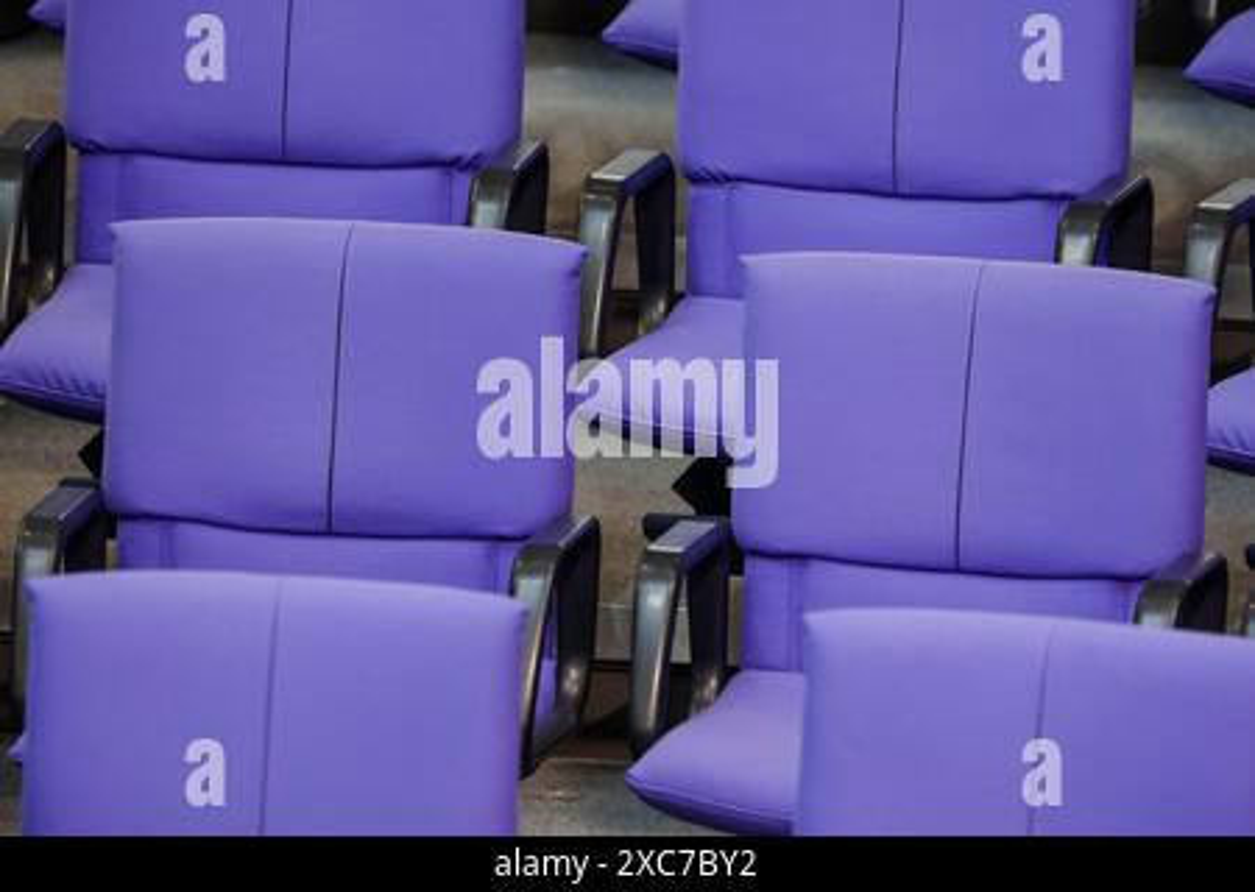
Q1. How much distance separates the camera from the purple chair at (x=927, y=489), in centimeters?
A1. 470.5 cm

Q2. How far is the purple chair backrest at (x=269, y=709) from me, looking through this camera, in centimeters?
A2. 404.1 cm

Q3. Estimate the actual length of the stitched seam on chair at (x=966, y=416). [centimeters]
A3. 31.4 cm

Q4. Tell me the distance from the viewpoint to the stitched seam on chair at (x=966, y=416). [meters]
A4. 4.683 m

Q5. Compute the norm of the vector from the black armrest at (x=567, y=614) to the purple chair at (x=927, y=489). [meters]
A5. 0.407 m

